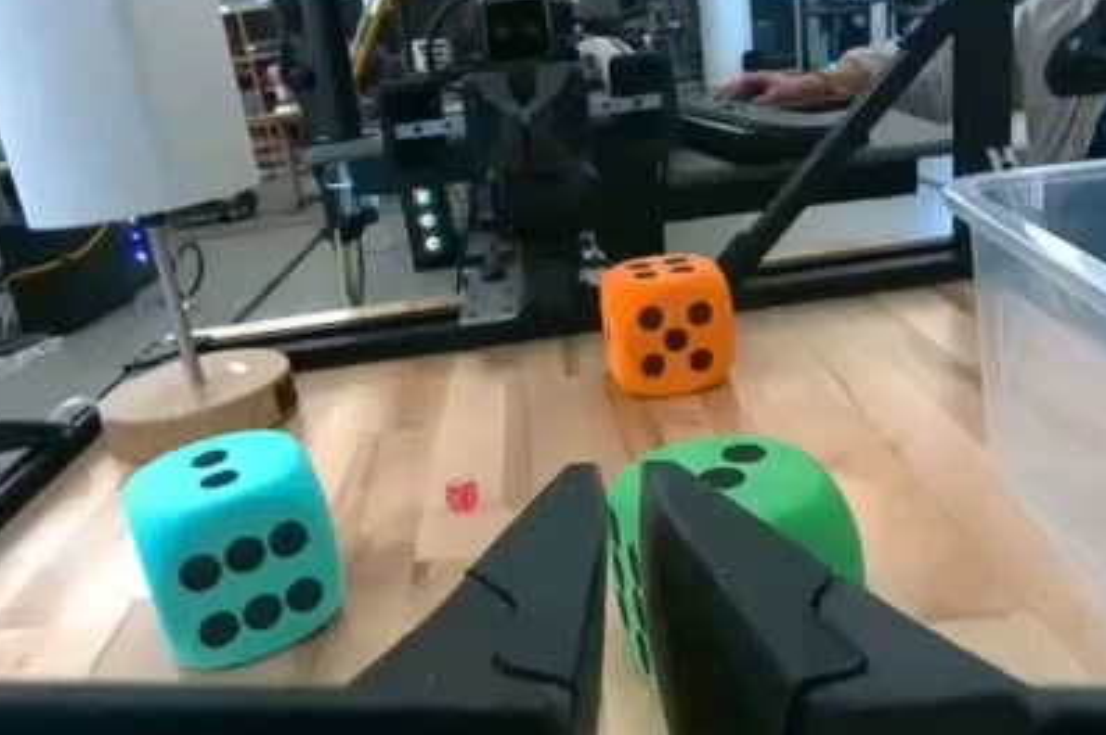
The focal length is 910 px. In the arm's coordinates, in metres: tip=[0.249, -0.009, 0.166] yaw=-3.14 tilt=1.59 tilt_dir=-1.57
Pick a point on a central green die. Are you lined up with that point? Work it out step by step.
Central green die: at (773, 480)
Where the gripper would land if lowered vertically: below the image
Error right in the image ~ 0.057 m
Error up in the image ~ 0.198 m
Image right, in the arm's axes = (cos(yaw), sin(yaw)) = (cos(-3.14), sin(-3.14)) = (-1.000, -0.002)
Image up, in the arm's axes = (-sin(yaw), cos(yaw)) = (0.002, -1.000)
Move = error right * image right + error up * image up = 0.057 * (-1.000, -0.002) + 0.198 * (0.002, -1.000) = (-0.057, -0.198) m
Goal = tip + move = (0.249, -0.009) + (-0.057, -0.198) = (0.192, -0.207) m
Distance to move = sqrt((-0.057)**2 + (-0.198)**2) = 0.206 m
Lined up (within 0.02 m)? 0.206 >= 0.02, so no
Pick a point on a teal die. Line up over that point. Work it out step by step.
Teal die: at (229, 513)
Where the gripper would land if lowered vertically: below the image
Error right in the image ~ -0.161 m
Error up in the image ~ 0.234 m
Image right, in the arm's axes = (cos(yaw), sin(yaw)) = (cos(-3.14), sin(-3.14)) = (-1.000, -0.002)
Image up, in the arm's axes = (-sin(yaw), cos(yaw)) = (0.002, -1.000)
Move = error right * image right + error up * image up = -0.161 * (-1.000, -0.002) + 0.234 * (0.002, -1.000) = (0.161, -0.234) m
Goal = tip + move = (0.249, -0.009) + (0.161, -0.234) = (0.410, -0.243) m
Distance to move = sqrt(0.161**2 + (-0.234)**2) = 0.284 m
Lined up before the move (within 0.02 m)? 0.284 >= 0.02, so no
